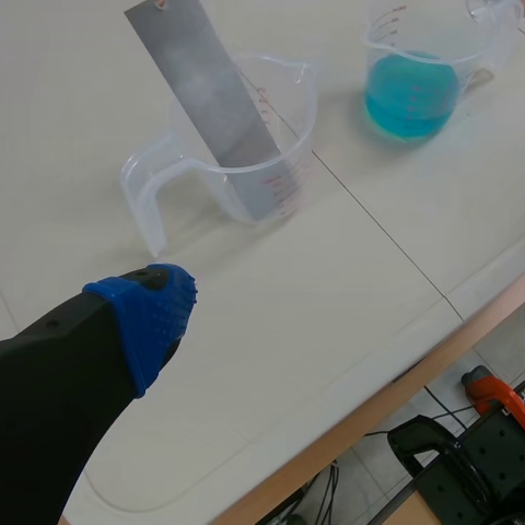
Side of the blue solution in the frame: right.
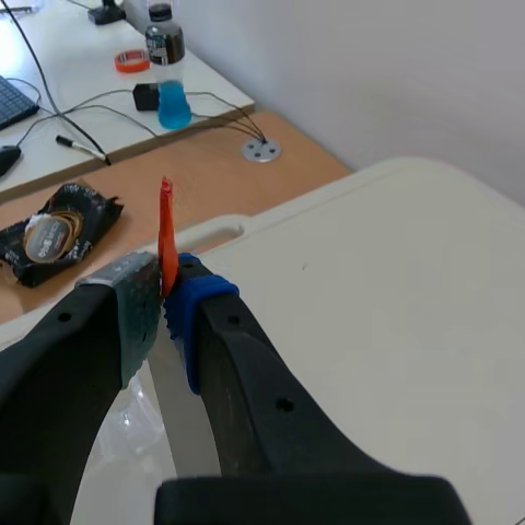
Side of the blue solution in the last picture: left.
